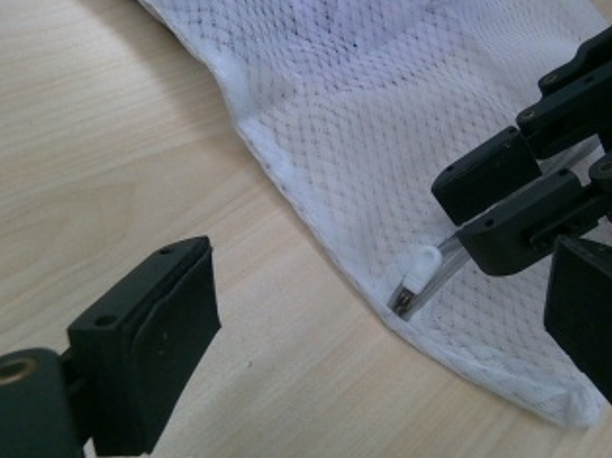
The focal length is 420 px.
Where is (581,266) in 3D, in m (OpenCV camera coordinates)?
(0.054, 0.007, 0.077)

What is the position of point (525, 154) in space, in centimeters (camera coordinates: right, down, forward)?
(8.8, -3.0, 16.2)

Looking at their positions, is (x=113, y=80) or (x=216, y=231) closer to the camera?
(x=216, y=231)

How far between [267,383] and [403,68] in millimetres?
174

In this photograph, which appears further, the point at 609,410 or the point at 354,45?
the point at 354,45

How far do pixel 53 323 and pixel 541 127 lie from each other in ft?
0.643

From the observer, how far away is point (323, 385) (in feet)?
0.517

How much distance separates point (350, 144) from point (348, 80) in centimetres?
4.0

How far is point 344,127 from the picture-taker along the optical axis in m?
0.203

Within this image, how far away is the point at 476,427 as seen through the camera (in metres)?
0.157

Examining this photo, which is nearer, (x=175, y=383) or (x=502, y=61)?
(x=175, y=383)

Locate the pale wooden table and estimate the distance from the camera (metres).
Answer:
[53,144], 0.192 metres

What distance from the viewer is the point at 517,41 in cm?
24.9

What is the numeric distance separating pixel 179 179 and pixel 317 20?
0.374 feet

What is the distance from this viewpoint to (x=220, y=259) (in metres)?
0.177

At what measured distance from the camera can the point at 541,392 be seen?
0.514 feet

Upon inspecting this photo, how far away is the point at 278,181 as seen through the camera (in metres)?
0.192

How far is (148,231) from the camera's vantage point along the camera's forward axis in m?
0.178

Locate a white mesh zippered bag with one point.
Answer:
(395, 115)
